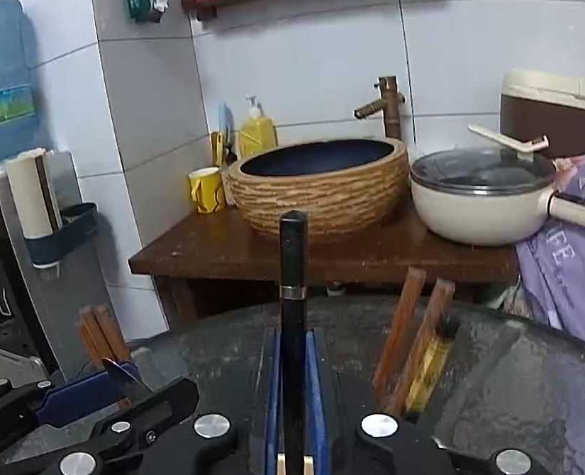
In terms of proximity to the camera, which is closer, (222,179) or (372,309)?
(372,309)

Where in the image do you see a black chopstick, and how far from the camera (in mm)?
(293, 266), 113 mm

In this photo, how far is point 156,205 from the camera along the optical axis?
1035 millimetres

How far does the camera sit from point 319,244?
84.4 cm

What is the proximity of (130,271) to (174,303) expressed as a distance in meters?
0.135

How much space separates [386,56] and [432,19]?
0.158m

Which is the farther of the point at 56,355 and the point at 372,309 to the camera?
the point at 56,355

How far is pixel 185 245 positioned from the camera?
3.166 ft

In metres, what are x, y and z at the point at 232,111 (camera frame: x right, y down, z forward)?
(-0.172, -0.362, 1.215)

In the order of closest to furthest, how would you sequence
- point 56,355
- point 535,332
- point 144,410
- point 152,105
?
point 144,410, point 535,332, point 56,355, point 152,105

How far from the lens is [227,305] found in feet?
3.451

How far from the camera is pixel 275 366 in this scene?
102mm

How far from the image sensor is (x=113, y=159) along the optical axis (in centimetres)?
91.4

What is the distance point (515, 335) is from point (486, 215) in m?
0.237

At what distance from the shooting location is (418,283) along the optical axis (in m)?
0.173

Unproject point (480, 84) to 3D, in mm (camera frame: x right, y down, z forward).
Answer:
(477, -384, 985)

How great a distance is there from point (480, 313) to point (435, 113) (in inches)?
25.88

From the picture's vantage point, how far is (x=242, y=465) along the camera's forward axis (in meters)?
0.073
